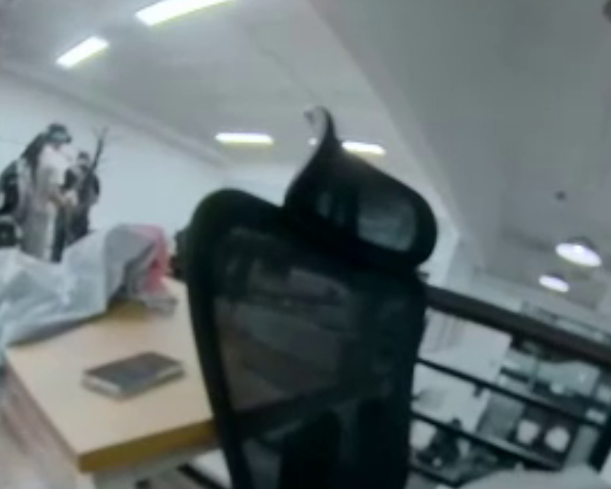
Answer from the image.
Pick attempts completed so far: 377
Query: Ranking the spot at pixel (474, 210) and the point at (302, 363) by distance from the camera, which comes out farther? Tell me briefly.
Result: The spot at pixel (474, 210), by depth.
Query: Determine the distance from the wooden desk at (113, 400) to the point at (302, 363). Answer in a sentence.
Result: I'd say 23.0 centimeters.
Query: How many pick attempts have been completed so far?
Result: 377 pick attempts.
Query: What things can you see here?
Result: I can see a chair, a wooden table, a dark flat item, crumpled plastic, figures, a railing and ceiling lights.
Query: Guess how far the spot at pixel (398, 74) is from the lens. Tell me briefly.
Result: About 212.7 centimeters.
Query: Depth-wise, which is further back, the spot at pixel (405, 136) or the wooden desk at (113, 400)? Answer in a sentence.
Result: The spot at pixel (405, 136) is further away.
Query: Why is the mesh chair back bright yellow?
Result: The mesh chair back isn't yellow; it's black.
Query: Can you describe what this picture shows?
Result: A tilted, slightly blurry indoor view shows an office-style chair beside a table, with a railing overlooking a lower area and lights on the ceiling.
